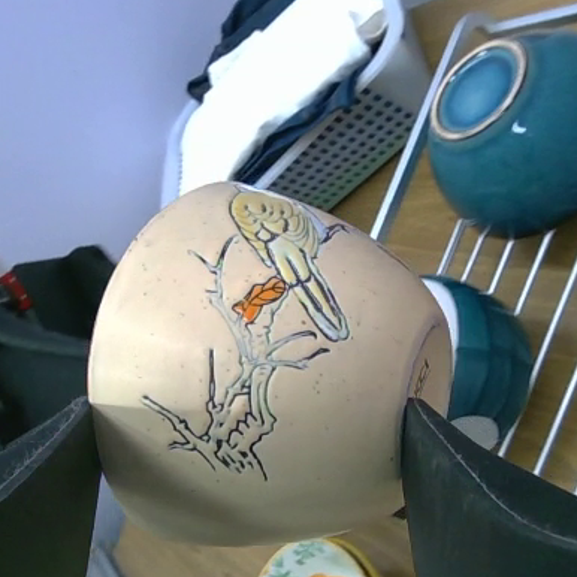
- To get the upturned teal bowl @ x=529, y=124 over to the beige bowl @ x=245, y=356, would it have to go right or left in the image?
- Left
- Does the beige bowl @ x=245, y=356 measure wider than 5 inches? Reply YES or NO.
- NO
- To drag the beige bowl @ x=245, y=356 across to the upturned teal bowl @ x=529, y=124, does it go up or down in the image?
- Up
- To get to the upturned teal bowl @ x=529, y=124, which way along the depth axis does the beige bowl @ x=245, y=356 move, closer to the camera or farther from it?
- Farther
